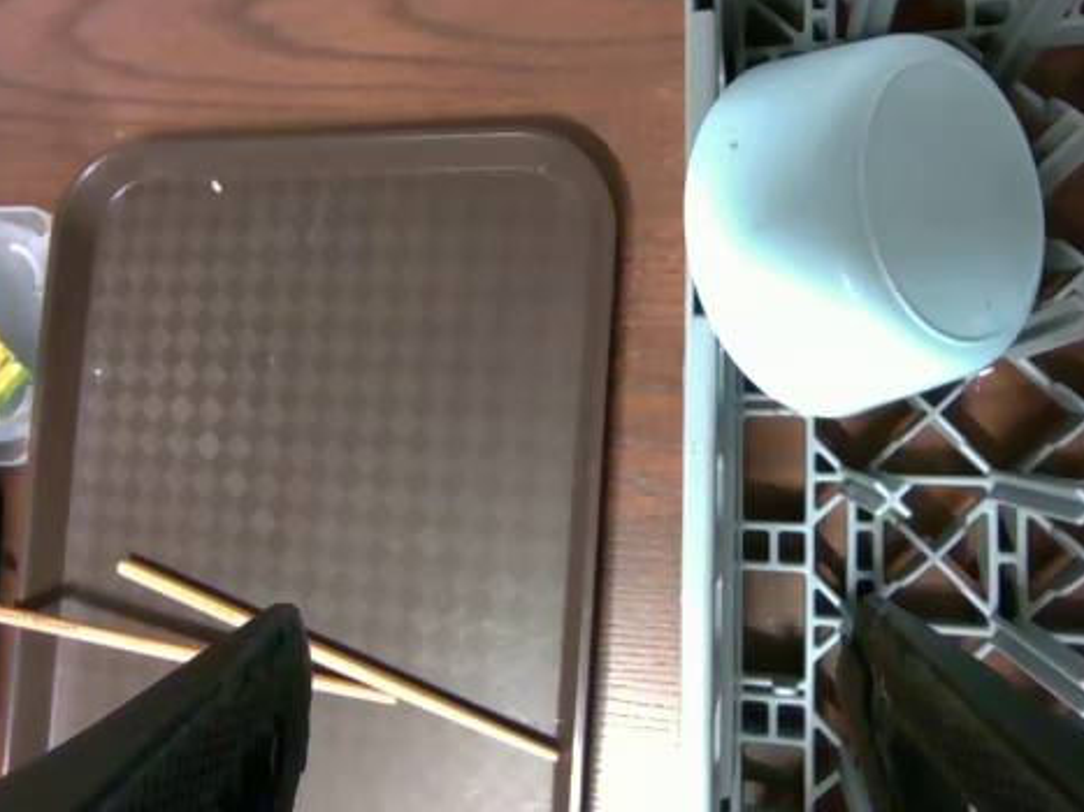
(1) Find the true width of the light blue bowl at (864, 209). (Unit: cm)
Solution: 11.0
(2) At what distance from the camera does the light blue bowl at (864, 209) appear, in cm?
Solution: 19.5
